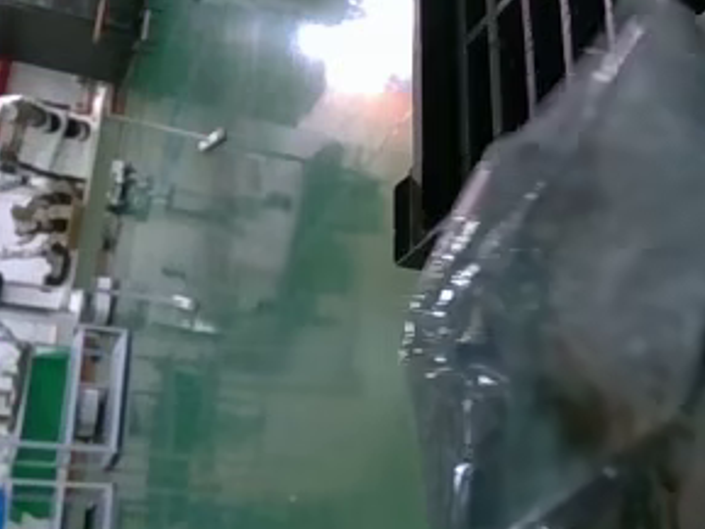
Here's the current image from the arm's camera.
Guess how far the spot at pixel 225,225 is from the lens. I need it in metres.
The camera is 5.148 m from the spot at pixel 225,225.

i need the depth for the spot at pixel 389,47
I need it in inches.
Around 136.2 in.

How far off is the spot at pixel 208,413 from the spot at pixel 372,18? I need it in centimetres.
I'd say 219.0 cm.

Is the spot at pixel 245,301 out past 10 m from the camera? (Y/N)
N

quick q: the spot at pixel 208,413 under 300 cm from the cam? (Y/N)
N

